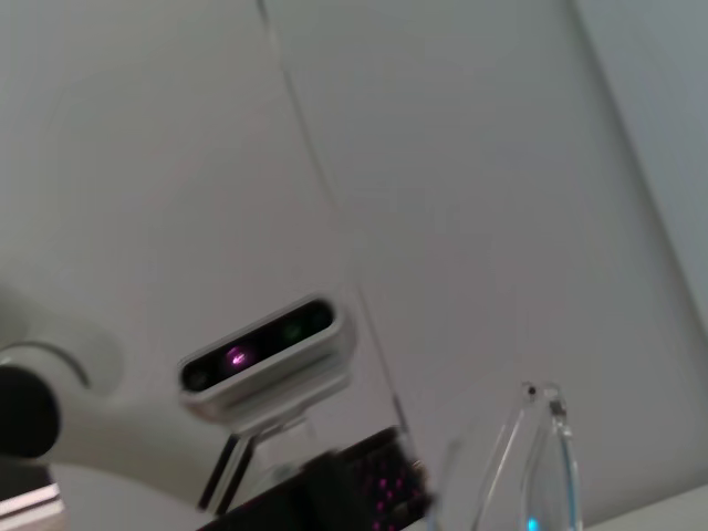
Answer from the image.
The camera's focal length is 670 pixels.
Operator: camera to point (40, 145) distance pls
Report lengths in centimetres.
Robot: ~71.7 cm.
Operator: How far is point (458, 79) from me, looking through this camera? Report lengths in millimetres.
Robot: ~760 mm.
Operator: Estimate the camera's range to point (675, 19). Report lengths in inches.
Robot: ~25.0 in.
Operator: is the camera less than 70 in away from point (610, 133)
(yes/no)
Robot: Yes.
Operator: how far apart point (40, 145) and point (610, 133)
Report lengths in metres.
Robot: ~0.628 m.
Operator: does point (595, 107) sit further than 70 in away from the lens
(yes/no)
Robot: No.
